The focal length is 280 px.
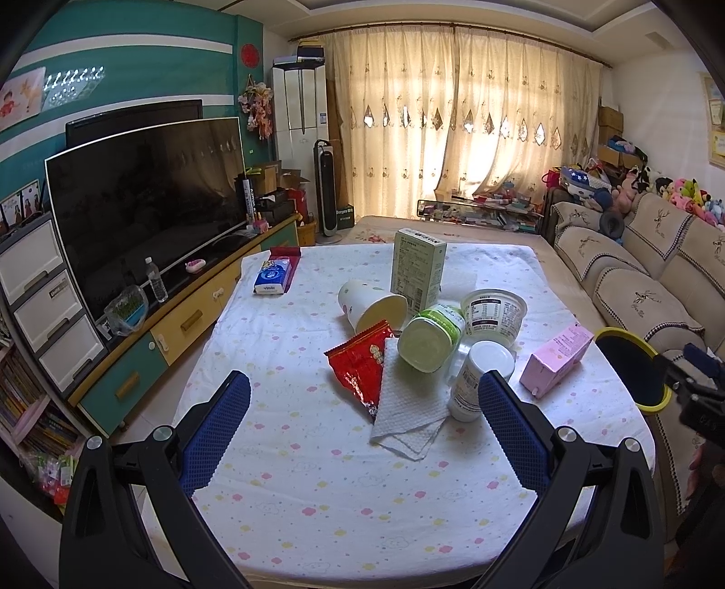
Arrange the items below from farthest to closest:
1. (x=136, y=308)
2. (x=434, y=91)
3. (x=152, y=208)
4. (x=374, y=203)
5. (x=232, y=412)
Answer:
1. (x=374, y=203)
2. (x=434, y=91)
3. (x=152, y=208)
4. (x=136, y=308)
5. (x=232, y=412)

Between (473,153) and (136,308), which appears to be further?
(473,153)

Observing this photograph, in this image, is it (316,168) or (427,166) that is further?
(427,166)

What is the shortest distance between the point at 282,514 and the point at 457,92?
3.160 m

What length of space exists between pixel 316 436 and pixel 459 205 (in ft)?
8.980

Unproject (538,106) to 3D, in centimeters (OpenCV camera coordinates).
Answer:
(182.8, -196.8, 190.7)

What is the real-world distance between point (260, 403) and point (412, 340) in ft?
0.623

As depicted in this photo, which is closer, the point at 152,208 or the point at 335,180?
the point at 152,208

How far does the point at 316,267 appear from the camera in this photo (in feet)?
1.858

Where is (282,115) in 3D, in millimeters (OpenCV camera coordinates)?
(-728, -1704, 2127)

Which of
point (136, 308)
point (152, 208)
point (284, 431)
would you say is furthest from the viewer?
point (152, 208)

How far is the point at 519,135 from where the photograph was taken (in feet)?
7.097

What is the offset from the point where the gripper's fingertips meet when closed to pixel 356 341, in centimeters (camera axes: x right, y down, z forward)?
(-0.5, 1.7, 20.3)

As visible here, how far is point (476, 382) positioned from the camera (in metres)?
0.229

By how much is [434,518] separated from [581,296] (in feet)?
5.869

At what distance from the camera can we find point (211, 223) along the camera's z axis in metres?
1.719

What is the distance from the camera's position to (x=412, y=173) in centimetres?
270.9

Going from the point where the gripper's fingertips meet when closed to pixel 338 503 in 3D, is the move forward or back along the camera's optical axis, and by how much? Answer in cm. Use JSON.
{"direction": "forward", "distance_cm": 7.2}

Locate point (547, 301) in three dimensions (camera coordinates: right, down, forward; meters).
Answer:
(0.357, 0.005, 0.447)

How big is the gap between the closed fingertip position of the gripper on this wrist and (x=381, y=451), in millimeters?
167

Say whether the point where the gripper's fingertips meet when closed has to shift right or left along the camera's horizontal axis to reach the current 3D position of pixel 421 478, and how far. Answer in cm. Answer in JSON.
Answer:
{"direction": "right", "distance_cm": 5.7}

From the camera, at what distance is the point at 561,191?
191.2 cm

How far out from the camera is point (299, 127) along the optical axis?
2239mm

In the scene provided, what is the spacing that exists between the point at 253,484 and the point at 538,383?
33.3cm

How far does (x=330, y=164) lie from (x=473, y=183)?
4.926 feet

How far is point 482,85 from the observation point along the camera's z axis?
199.7 centimetres

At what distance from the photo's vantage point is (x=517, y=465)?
0.066 metres
